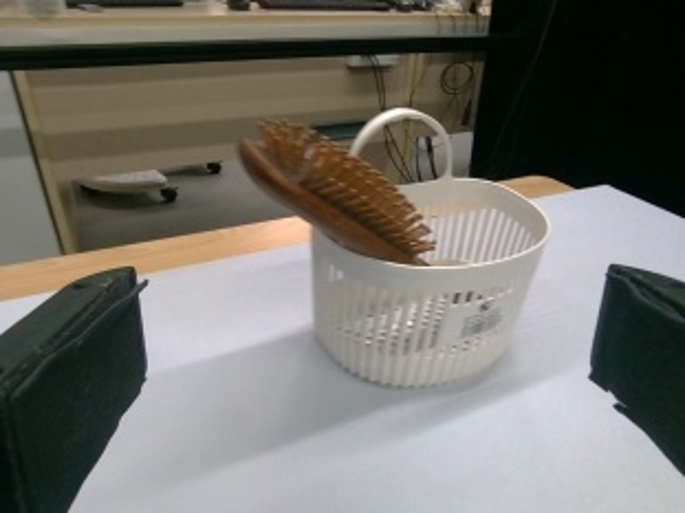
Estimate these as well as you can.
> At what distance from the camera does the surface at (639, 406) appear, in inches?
3.3 inches
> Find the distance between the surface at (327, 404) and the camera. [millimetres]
305 millimetres
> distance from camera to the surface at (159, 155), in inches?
55.3 inches
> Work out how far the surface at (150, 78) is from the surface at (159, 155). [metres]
0.224 metres
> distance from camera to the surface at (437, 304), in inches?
10.9 inches
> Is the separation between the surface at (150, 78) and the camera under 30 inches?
no
